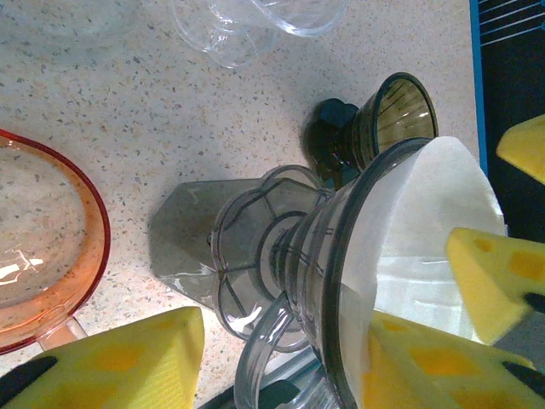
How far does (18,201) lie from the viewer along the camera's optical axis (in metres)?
0.180

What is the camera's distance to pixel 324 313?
0.291 feet

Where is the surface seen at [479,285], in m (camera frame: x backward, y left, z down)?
(-0.113, -0.071, 0.028)

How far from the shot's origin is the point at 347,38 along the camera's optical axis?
355mm

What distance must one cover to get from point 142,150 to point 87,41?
0.072 m

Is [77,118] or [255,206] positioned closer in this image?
[255,206]

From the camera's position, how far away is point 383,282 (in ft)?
0.446

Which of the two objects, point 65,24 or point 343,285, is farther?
point 65,24

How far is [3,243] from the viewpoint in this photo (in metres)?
0.176

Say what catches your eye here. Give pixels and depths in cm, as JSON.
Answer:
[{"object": "dripper", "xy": [281, 247], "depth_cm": 14.5}, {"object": "filter", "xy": [426, 214], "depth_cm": 13.3}]

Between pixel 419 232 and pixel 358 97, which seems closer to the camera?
pixel 419 232

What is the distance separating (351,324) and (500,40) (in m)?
0.713

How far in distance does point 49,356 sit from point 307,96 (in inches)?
11.71

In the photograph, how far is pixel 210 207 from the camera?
255mm

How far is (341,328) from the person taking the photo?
0.284 feet

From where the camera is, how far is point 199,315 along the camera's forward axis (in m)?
0.089

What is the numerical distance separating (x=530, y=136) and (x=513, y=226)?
59.4cm

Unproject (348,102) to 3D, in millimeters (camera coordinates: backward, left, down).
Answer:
(-357, -82, -109)
